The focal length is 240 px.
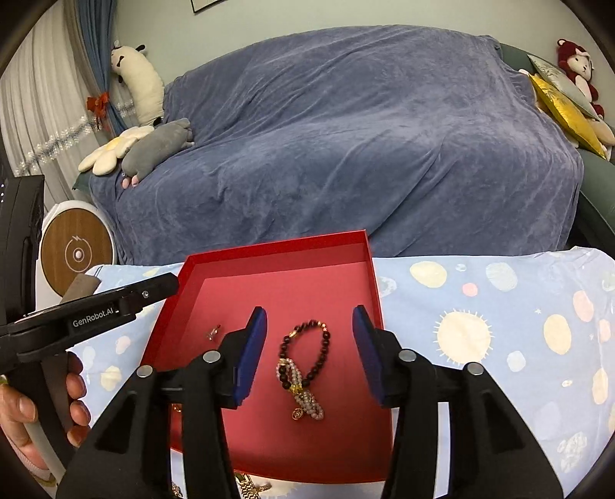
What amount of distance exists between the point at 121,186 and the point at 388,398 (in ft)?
4.395

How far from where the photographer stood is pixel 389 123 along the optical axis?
67.9 centimetres

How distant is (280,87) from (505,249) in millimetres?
1092

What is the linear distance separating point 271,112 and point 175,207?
22.55 inches

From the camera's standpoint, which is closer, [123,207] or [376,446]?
[376,446]

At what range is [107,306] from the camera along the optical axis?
9.6cm

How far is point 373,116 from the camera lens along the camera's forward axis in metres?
0.744

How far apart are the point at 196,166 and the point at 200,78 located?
30.93 inches

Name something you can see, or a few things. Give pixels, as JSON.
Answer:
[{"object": "pearl bracelet", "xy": [306, 395]}, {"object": "gold watch", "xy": [250, 489]}, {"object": "dark bead bracelet", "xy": [308, 355]}]

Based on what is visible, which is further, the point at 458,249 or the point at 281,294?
the point at 458,249

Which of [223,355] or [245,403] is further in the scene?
[245,403]

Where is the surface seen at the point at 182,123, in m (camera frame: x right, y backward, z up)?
(-0.673, -1.013, 0.679)

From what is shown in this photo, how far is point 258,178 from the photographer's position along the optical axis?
2.279 ft

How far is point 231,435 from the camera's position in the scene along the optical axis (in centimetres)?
16.3

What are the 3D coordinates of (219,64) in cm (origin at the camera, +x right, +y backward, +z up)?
(-50.9, -98.4, 107.1)

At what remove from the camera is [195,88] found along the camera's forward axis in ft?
3.478

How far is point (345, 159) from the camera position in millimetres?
620

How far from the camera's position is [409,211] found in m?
0.640
